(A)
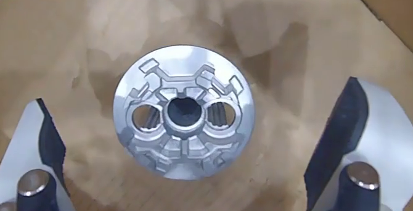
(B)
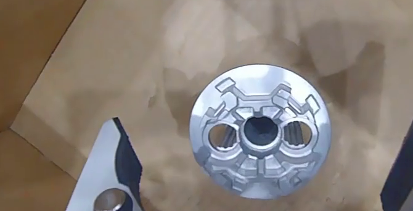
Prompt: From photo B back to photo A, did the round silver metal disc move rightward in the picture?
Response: no

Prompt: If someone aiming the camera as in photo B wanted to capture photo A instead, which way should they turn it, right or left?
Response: right

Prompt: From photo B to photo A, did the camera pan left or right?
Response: right

